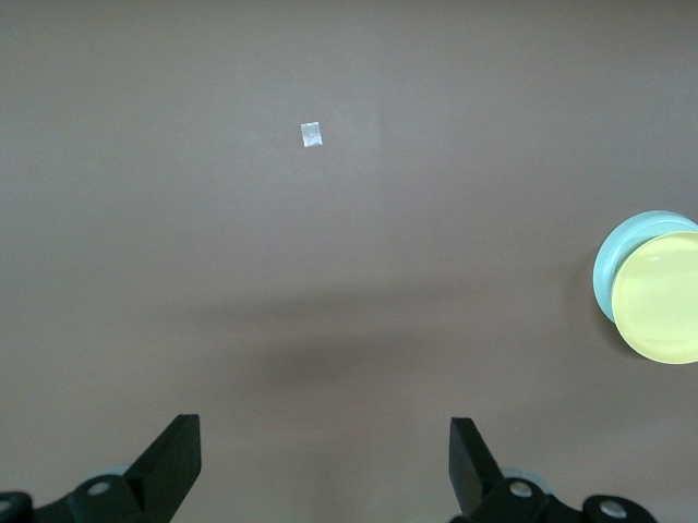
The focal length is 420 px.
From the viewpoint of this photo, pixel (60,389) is 59.3 centimetres away.
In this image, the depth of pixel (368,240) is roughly 58.4 centimetres.
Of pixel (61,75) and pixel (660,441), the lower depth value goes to pixel (61,75).
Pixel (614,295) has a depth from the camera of 58.4 centimetres.
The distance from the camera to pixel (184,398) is 60.3 centimetres.
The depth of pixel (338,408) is 61.7 centimetres.
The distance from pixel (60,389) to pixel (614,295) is 79.0 centimetres.
